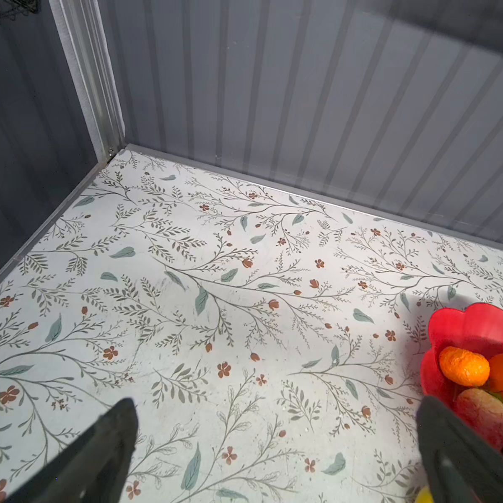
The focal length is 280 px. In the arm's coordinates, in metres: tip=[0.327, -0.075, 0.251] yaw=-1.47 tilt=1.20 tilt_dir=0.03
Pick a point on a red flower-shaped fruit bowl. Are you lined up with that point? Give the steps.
Red flower-shaped fruit bowl: pixel (481, 329)
Where the gripper would land, going straight down: (227, 483)
Offset right in the picture ≈ 0.337 m
Offset up in the picture ≈ 0.161 m
Picture right, in the arm's axes = (cos(yaw), sin(yaw)) = (cos(-1.47), sin(-1.47)) = (0.101, -0.995)
Picture up, in the arm's axes = (-sin(yaw), cos(yaw)) = (0.995, 0.101)
Move = offset right * picture right + offset up * picture up = 0.337 * (0.101, -0.995) + 0.161 * (0.995, 0.101) = (0.194, -0.319) m
Target = tip + move = (0.327, -0.075) + (0.194, -0.319) = (0.521, -0.394) m
Length of the move = sqrt(0.194^2 + (-0.319)^2) = 0.373 m
Lined up (within 0.02 m)? 0.373 >= 0.02, so no
